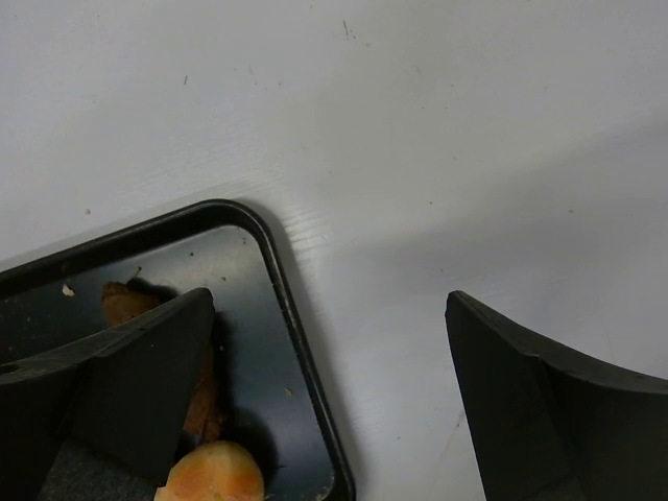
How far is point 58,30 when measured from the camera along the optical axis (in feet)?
0.946

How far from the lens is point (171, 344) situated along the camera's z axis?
0.113 m

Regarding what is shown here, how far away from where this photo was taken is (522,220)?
0.267m

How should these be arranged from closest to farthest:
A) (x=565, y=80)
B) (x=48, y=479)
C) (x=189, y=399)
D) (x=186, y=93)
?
1. (x=48, y=479)
2. (x=189, y=399)
3. (x=565, y=80)
4. (x=186, y=93)

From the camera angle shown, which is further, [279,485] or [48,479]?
[279,485]

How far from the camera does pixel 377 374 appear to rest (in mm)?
280

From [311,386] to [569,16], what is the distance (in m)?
0.291

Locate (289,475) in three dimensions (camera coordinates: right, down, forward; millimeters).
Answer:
(-38, 162, 288)

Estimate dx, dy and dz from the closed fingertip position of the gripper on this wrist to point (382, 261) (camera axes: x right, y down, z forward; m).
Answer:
(0.032, -0.010, 0.127)

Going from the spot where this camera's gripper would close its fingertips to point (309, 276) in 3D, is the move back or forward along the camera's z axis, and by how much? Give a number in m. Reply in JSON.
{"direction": "forward", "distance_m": 0.132}

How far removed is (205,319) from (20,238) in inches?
9.75

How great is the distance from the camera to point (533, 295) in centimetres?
26.8

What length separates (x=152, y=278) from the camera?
0.948ft

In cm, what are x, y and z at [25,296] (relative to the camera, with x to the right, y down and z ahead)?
(-23.4, 3.6, 29.8)

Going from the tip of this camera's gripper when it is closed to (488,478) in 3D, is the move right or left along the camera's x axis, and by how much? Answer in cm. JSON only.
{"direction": "right", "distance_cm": 4.4}

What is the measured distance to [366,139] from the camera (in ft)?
0.897

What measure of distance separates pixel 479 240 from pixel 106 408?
0.772 ft

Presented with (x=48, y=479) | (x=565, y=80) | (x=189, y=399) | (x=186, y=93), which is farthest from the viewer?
(x=186, y=93)

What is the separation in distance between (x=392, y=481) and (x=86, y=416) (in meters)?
0.259

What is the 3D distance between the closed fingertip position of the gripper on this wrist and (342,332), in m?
0.137

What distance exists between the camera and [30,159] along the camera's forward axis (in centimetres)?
29.4

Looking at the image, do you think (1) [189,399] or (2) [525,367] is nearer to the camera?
(2) [525,367]

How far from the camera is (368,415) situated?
0.282m

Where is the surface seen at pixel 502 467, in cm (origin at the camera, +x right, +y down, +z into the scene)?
(3.8, 5.3, 9.8)

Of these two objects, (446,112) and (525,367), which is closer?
(525,367)

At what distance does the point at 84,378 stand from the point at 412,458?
0.257 meters

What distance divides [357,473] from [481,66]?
28.8 centimetres
